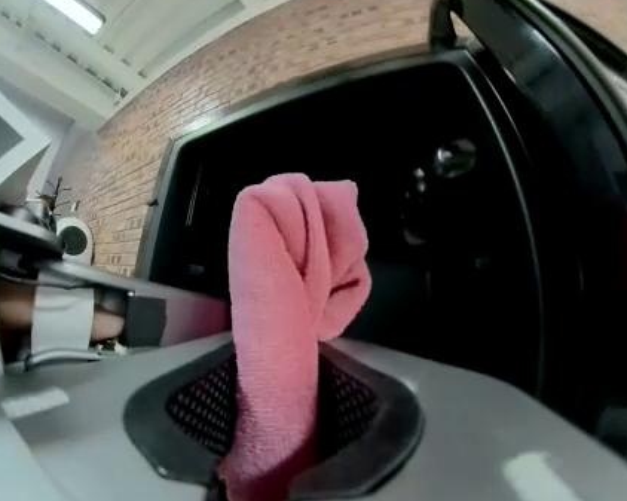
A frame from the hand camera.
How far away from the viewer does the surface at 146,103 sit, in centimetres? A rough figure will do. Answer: 117 cm.
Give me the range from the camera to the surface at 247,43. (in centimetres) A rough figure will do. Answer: 86 cm.
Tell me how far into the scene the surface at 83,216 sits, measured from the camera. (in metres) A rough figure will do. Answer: 1.19 m.
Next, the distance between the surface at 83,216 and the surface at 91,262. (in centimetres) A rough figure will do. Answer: 62 cm.
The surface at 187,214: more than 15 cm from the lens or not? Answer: Yes.
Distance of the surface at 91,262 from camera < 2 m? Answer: Yes.
